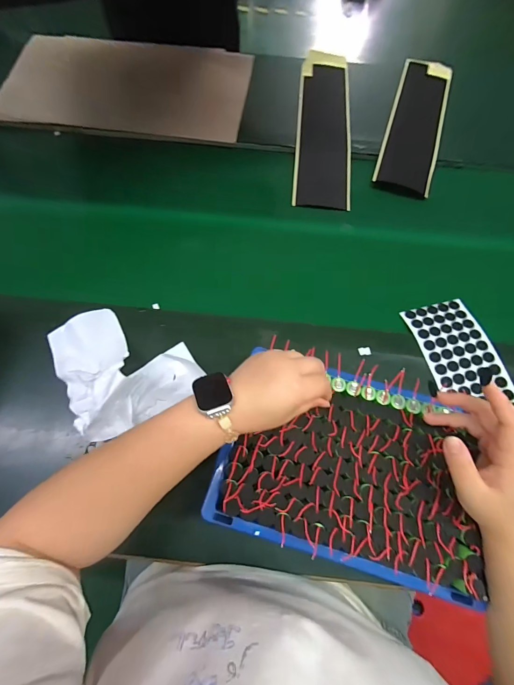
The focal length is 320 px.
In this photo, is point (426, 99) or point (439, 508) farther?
point (426, 99)

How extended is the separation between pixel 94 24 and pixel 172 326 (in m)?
1.051

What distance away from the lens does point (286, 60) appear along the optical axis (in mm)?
1043

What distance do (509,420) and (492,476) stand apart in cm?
5.4

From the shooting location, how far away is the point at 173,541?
43.0cm

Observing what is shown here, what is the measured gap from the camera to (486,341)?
495 millimetres

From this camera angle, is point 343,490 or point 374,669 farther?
point 343,490

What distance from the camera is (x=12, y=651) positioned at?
0.190m

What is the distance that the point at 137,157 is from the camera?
2.627 feet

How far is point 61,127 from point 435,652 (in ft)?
4.440

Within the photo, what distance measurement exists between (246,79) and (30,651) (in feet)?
3.272

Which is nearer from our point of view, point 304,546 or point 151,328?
point 304,546

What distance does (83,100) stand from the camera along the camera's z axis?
2.388 ft

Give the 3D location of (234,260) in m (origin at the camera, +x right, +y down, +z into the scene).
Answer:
(-0.065, -0.235, 0.911)

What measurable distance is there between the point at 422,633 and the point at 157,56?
1316 mm

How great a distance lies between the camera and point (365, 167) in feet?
2.128

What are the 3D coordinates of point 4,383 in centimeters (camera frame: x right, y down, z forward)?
(-39.9, 6.5, 50.3)

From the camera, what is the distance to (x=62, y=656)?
20.7 centimetres

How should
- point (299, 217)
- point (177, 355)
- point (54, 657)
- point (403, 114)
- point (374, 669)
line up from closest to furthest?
1. point (54, 657)
2. point (374, 669)
3. point (177, 355)
4. point (403, 114)
5. point (299, 217)

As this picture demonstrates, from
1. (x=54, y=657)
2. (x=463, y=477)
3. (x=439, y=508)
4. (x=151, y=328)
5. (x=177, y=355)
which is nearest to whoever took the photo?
(x=54, y=657)

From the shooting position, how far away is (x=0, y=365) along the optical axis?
503 millimetres

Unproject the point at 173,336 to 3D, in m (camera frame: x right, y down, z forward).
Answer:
(-0.135, -0.010, 0.516)

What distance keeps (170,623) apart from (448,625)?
63.8 centimetres
